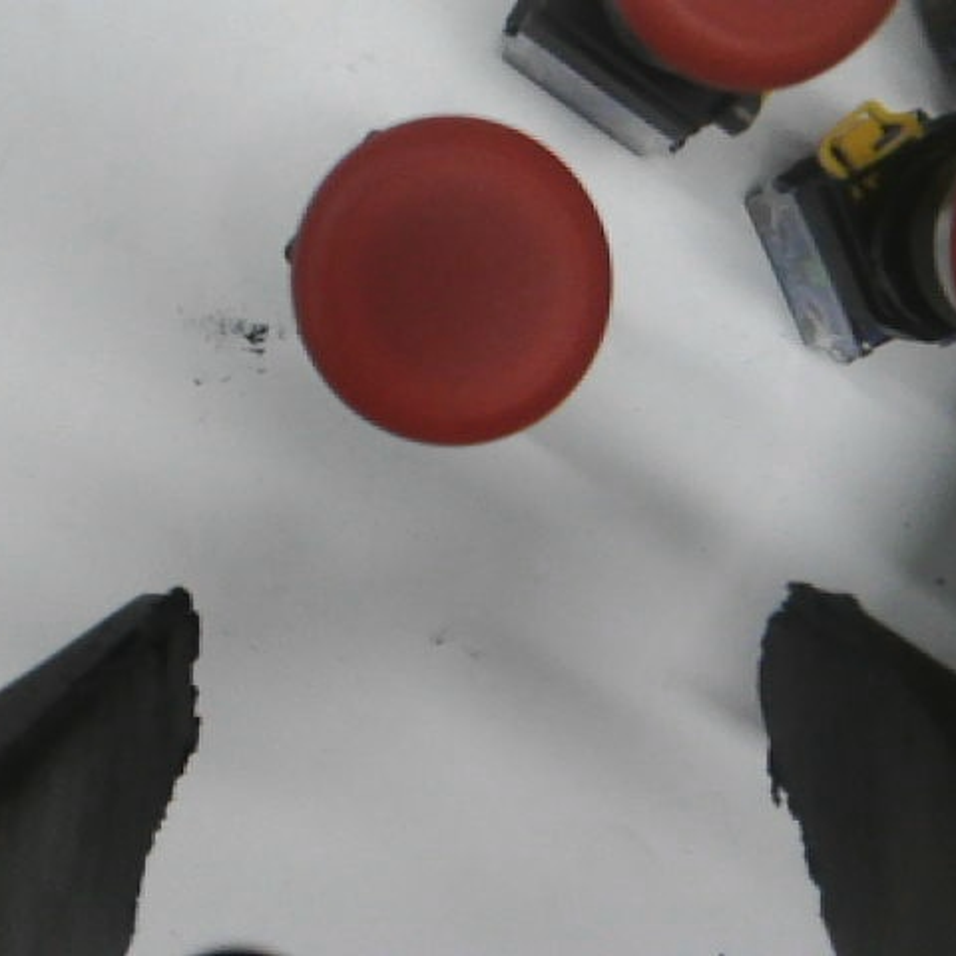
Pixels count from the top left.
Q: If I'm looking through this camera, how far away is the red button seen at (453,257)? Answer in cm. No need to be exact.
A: 11 cm
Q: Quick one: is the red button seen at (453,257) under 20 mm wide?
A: no
